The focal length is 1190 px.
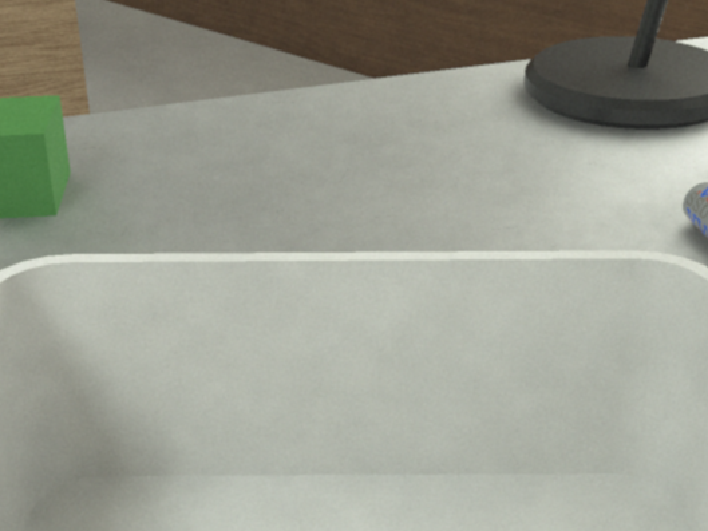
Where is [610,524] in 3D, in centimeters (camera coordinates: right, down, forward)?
(8.2, 8.3, 37.6)

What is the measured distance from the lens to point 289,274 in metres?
0.36

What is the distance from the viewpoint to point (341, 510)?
38.5cm

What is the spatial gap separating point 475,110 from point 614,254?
0.36 metres

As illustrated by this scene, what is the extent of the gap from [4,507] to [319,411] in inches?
4.01

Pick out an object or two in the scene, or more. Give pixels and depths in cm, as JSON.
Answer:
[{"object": "block", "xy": [26, 157], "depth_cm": 57.8}]

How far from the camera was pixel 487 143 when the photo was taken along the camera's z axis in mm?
669

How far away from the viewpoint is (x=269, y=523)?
379 millimetres

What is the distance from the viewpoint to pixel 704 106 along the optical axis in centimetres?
68.0

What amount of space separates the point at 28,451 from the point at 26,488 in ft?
0.04

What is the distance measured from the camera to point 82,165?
0.65 meters

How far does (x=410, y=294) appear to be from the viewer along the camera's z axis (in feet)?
1.21

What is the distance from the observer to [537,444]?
0.39 metres

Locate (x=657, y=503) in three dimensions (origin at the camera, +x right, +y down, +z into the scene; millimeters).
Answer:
(99, 78, 385)
